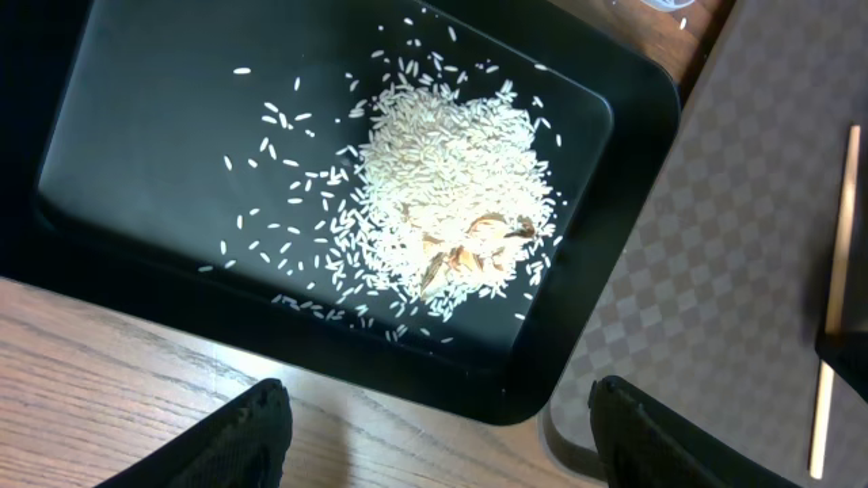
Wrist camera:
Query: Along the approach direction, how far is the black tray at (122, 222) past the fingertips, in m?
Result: Along the tool axis, the black tray at (122, 222) sits beyond the tool tip by 0.119 m.
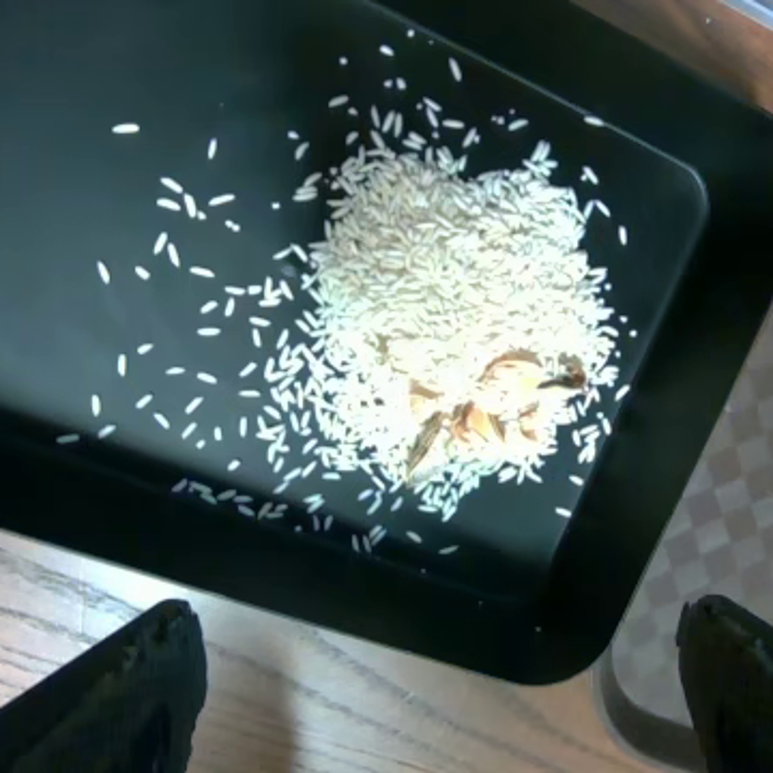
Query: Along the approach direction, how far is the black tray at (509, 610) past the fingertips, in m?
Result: Along the tool axis, the black tray at (509, 610) sits beyond the tool tip by 0.119 m.
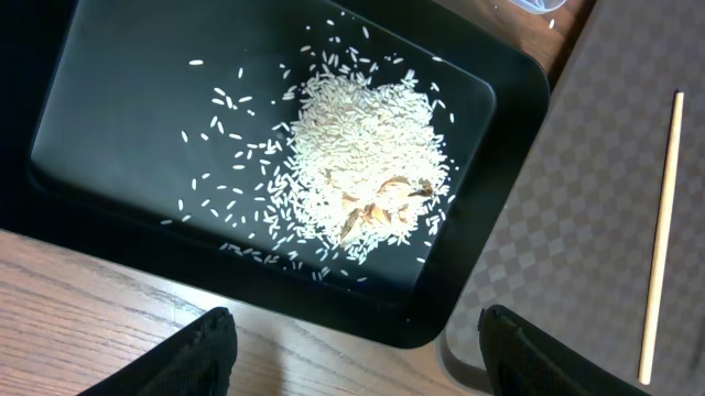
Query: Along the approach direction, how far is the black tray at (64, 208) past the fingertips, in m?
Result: Along the tool axis, the black tray at (64, 208) sits beyond the tool tip by 0.109 m.
